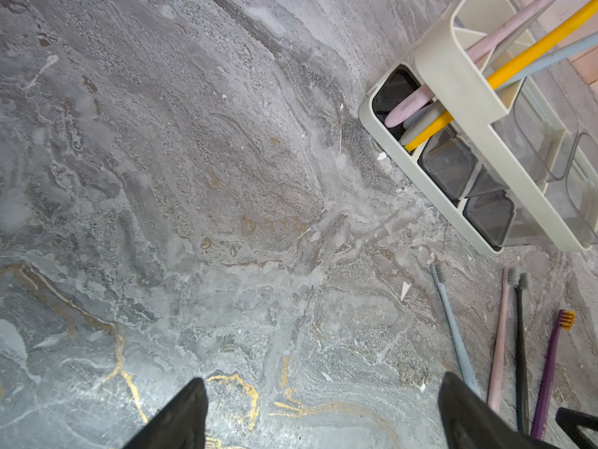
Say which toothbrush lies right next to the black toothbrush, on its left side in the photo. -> The pink toothbrush lies right next to the black one on its left.
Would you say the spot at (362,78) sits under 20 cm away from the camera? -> No
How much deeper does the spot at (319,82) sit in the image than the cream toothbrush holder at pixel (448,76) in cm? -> 8.3 cm
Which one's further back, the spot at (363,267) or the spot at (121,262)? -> The spot at (363,267)
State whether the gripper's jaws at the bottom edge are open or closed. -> Open
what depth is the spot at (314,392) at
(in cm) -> 22.9 cm
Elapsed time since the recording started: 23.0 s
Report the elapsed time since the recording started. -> 23.0 s
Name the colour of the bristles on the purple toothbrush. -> The bristles on the purple toothbrush are orange-yellow.
